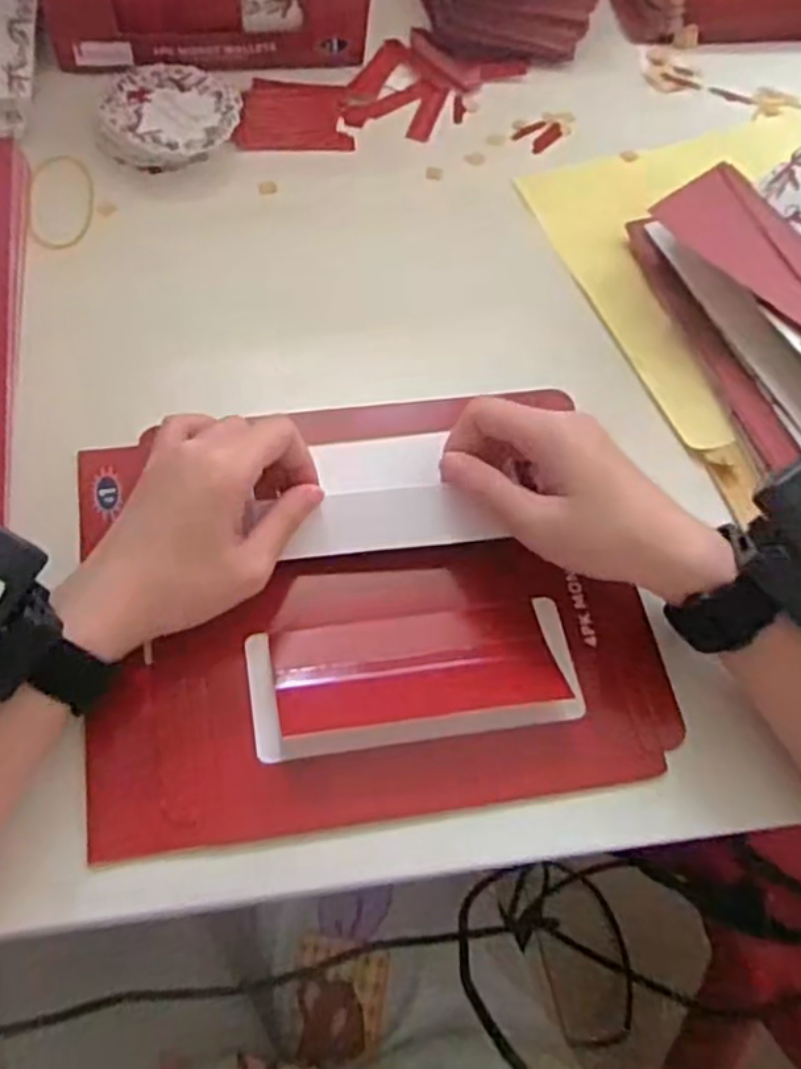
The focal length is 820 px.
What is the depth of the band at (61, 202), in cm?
48.5
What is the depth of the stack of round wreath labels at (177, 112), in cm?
50.1
